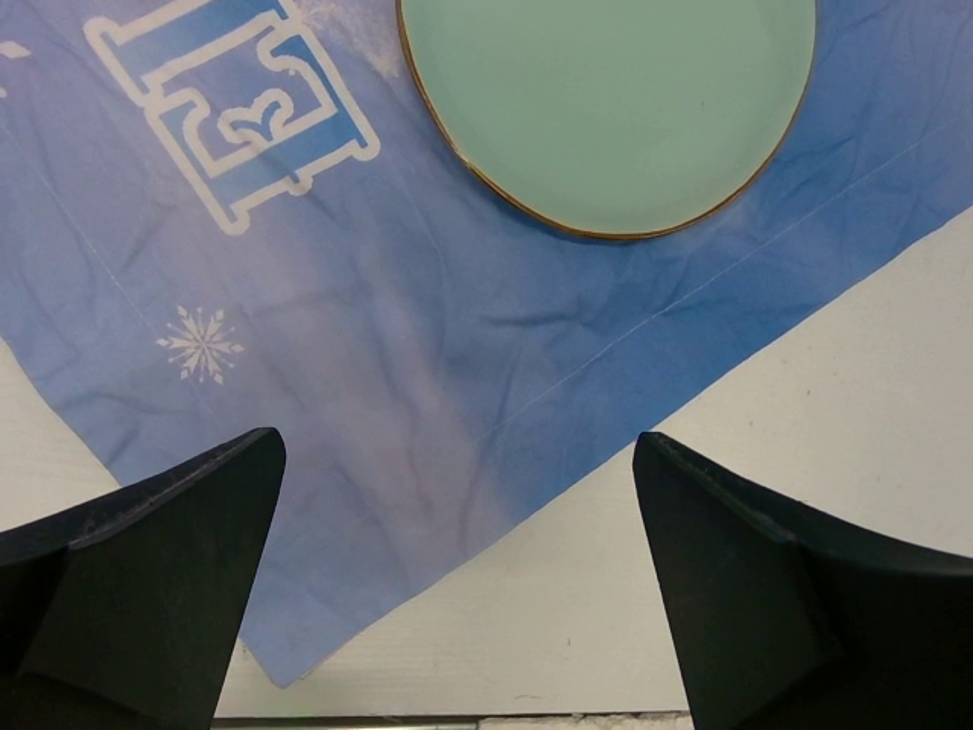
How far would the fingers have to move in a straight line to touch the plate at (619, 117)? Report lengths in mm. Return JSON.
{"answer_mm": 201}
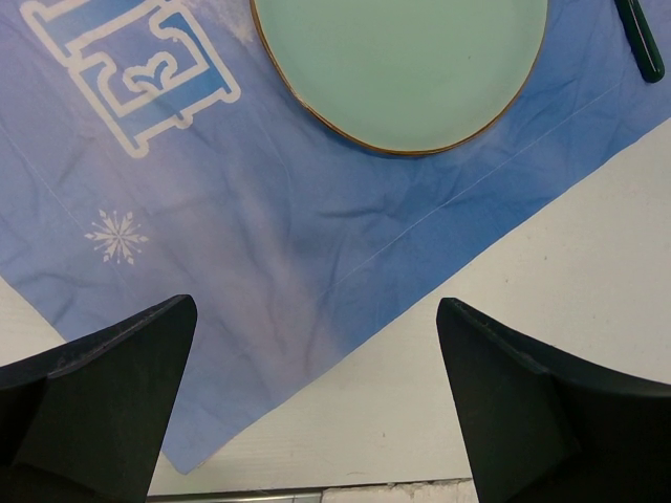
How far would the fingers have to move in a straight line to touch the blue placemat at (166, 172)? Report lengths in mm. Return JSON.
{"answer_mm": 153}
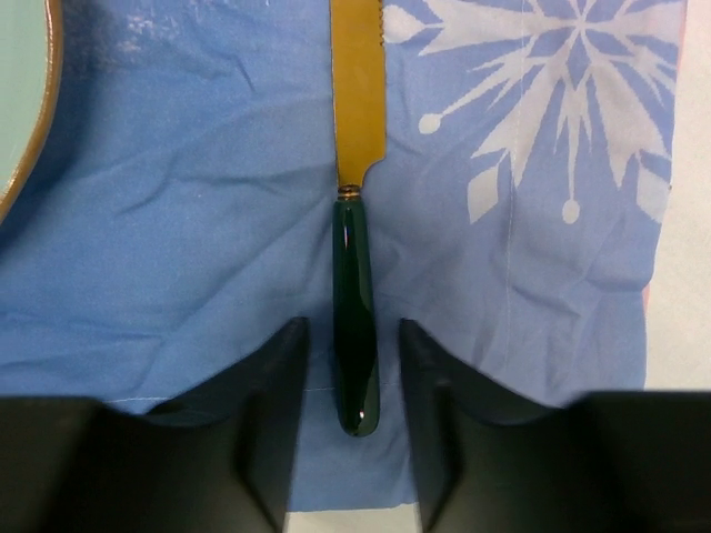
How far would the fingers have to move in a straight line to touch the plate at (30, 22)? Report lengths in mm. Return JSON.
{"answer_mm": 127}
